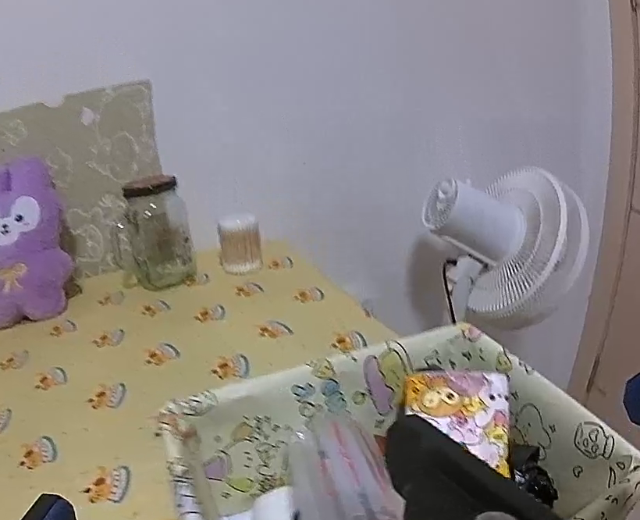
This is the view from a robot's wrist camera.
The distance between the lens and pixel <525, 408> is 239mm.
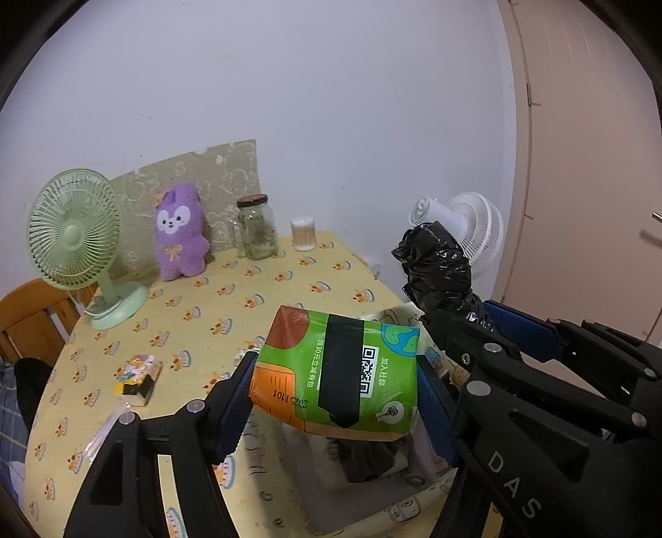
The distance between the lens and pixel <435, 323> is 122mm.
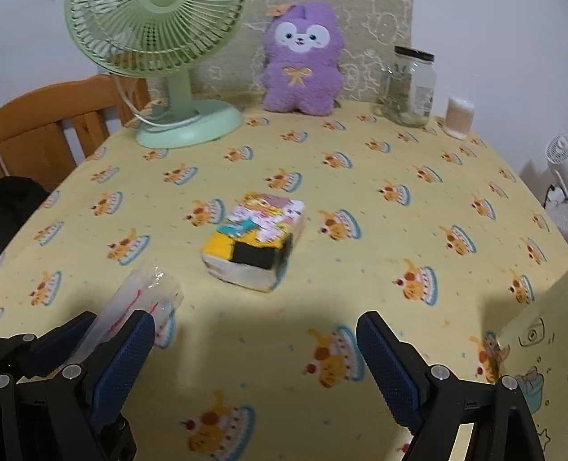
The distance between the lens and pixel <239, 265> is 167mm.
